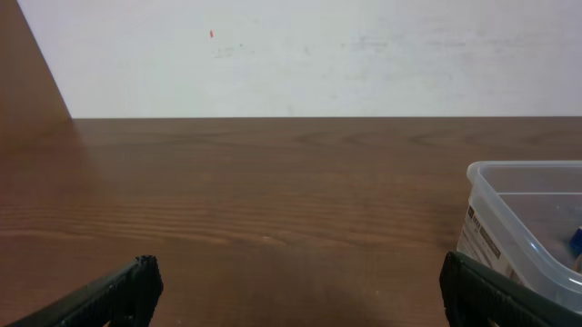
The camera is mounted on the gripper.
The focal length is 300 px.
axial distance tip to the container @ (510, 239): 0.086 meters
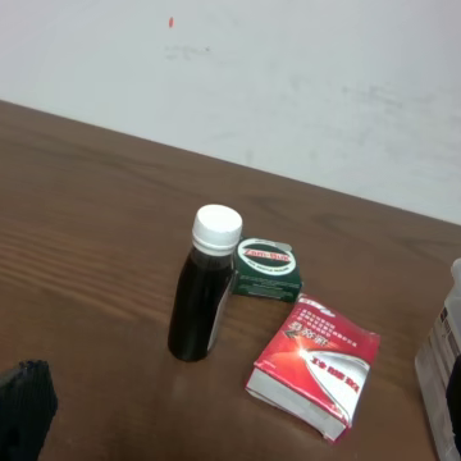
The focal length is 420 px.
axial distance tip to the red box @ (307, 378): 0.128 meters
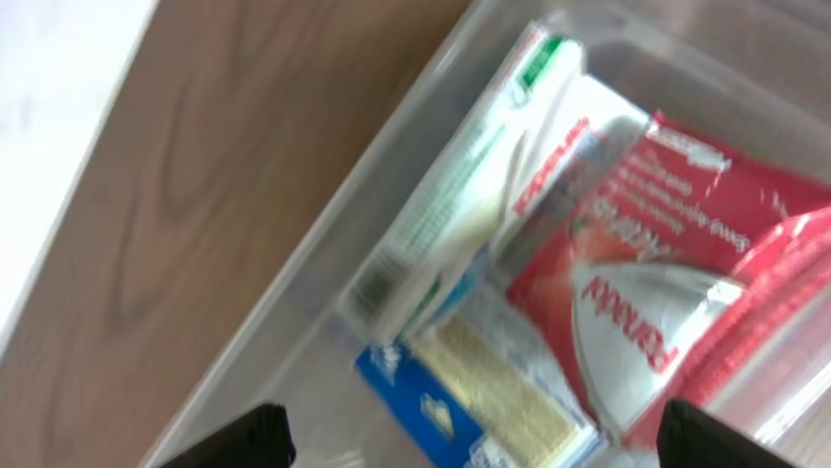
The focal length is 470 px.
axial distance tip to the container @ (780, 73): 0.145 meters
